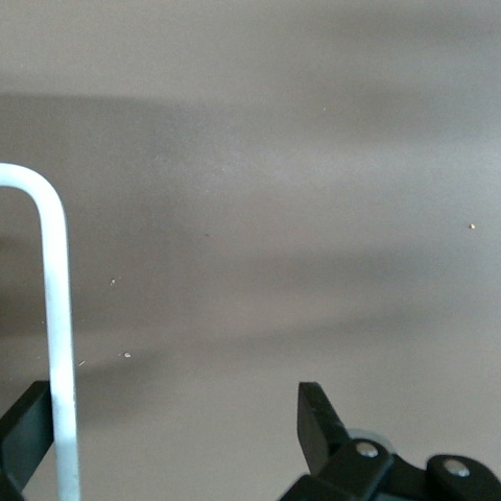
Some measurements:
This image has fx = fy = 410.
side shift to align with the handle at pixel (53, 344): 3.8 cm to the left
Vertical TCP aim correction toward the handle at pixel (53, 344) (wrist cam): up
